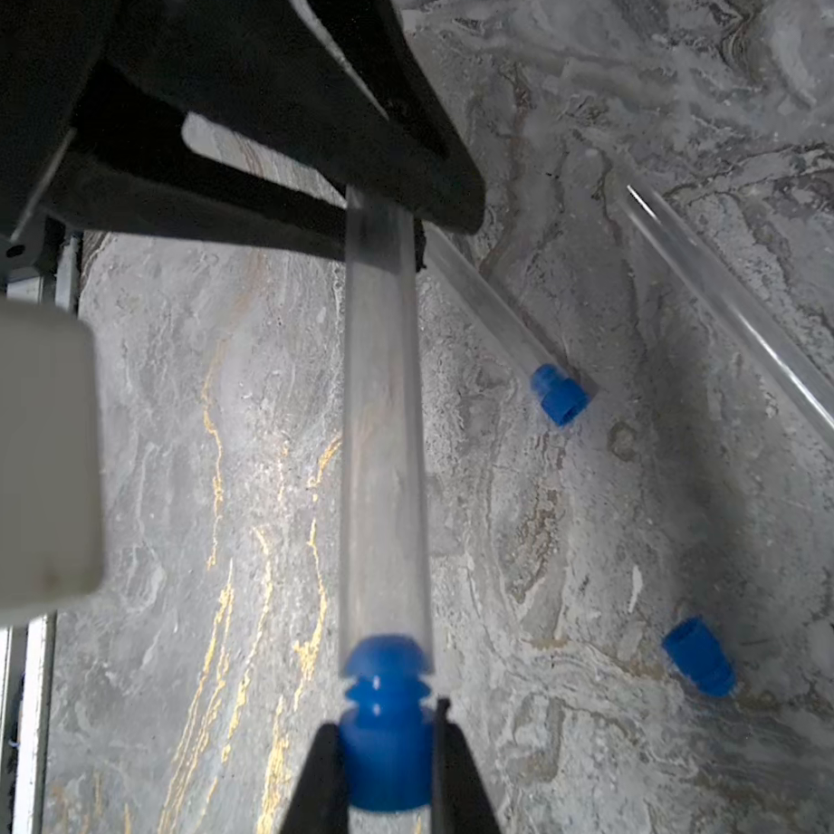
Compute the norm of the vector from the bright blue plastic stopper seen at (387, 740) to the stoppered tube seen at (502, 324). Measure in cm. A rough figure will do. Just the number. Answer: 19
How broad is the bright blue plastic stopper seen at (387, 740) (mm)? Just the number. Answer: 14
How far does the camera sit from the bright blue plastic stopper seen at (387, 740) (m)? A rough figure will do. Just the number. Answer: 0.09
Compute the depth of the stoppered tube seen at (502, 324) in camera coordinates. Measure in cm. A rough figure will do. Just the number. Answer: 25
